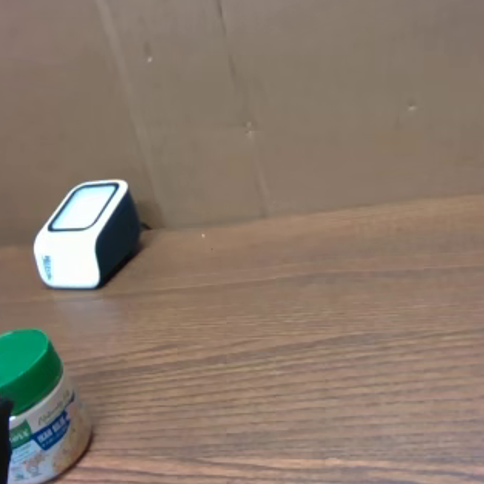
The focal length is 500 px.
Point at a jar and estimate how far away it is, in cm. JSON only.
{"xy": [14, 364], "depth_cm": 31.3}
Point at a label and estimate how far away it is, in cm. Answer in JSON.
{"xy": [48, 429], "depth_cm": 31.8}
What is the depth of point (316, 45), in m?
0.558
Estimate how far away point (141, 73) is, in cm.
61.0
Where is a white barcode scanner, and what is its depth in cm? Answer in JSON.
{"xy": [85, 244], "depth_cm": 55.2}
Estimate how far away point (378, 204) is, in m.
0.627
